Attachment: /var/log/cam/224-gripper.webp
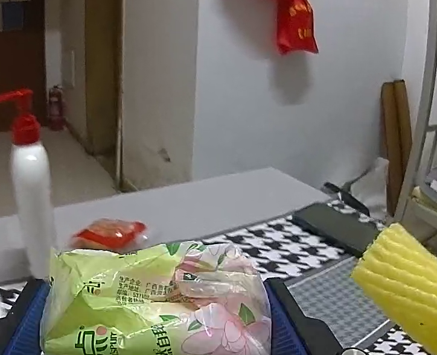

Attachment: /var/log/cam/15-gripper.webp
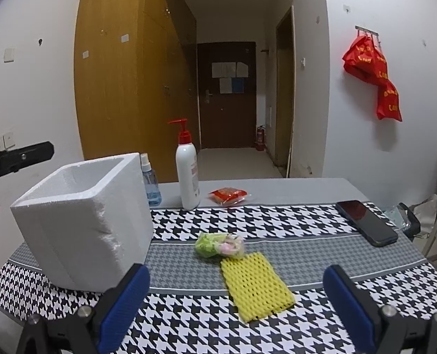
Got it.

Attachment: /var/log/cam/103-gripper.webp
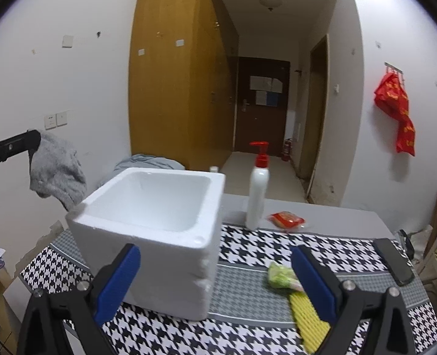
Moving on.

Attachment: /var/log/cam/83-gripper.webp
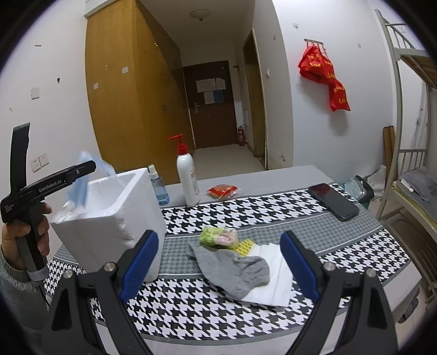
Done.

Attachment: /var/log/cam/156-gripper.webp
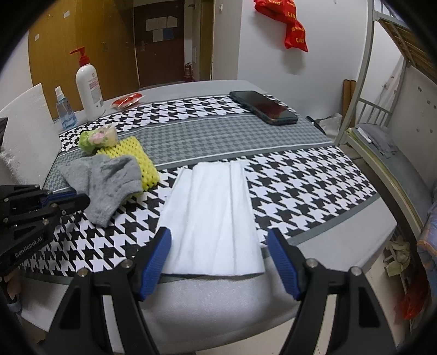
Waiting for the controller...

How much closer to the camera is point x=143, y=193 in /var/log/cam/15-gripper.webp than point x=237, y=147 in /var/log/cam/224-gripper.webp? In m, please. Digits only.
1.3
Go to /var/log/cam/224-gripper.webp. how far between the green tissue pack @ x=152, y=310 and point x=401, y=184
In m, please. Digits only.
2.5
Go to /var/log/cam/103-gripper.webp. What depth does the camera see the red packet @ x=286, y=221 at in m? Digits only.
0.4
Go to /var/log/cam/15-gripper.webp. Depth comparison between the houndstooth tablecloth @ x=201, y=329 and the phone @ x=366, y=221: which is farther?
phone
